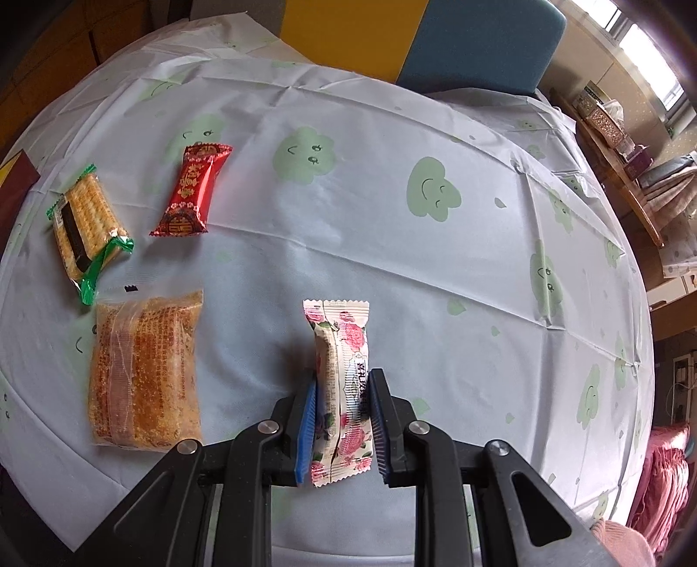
1. Is pixel (343, 89) further away from the camera than pixel (437, 340)?
yes
2. is pixel (561, 202) nearer to camera compared to pixel (407, 501)
no
3. Give me the depth of pixel (326, 178).
approximately 0.166 meters
4. Is pixel (480, 319) less than 0.3 meters away from where the picture was taken?
yes
5. 0.09 meters — is pixel (409, 449) closer than that to the camera?
yes
